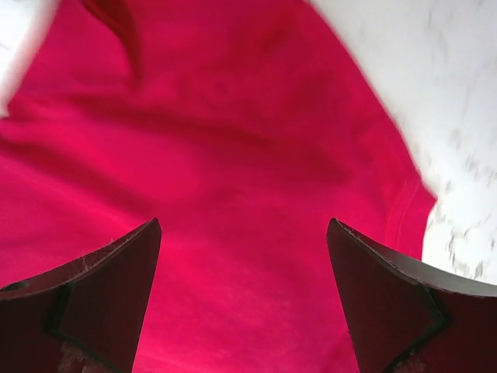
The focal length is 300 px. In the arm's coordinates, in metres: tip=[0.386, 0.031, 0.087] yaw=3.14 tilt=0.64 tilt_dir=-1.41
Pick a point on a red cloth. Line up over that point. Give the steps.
Red cloth: at (234, 195)
Spot straight below the gripper: (255, 195)
Offset right in the picture ≈ -0.015 m
Offset up in the picture ≈ 0.000 m
Picture right, in the arm's axes = (cos(yaw), sin(yaw)) = (cos(3.14), sin(3.14)) = (-1.000, 0.002)
Picture up, in the arm's axes = (-sin(yaw), cos(yaw)) = (-0.002, -1.000)
Move = offset right * picture right + offset up * picture up = -0.015 * (-1.000, 0.002) + 0.000 * (-0.002, -1.000) = (0.015, 0.000) m
Goal = tip + move = (0.386, 0.031) + (0.015, 0.000) = (0.401, 0.031) m
Length of the move = sqrt(0.015^2 + 0.000^2) = 0.015 m
Lined up before the move (within 0.02 m)? 0.015 < 0.02, so yes
